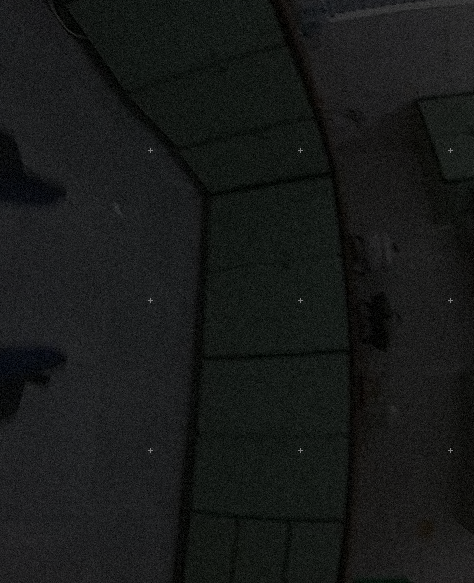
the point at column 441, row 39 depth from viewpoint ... 1.8 m
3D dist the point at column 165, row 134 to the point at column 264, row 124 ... 0.5 m
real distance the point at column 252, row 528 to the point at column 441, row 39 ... 2.6 m
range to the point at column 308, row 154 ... 2.0 m
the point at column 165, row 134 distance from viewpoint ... 1.9 m
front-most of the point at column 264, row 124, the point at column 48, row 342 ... the point at column 48, row 342
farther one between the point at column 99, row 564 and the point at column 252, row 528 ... the point at column 252, row 528
